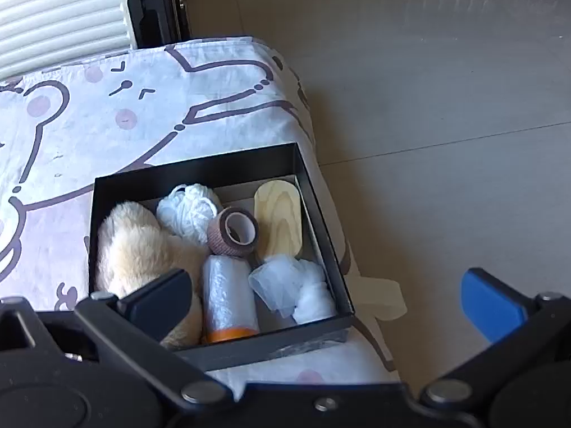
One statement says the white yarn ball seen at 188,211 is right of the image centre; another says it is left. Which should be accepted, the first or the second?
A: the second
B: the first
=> A
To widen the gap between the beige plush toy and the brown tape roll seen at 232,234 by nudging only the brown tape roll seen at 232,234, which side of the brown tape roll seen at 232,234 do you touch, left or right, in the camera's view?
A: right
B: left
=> B
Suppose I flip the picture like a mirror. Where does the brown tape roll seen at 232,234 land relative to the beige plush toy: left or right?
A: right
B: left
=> B
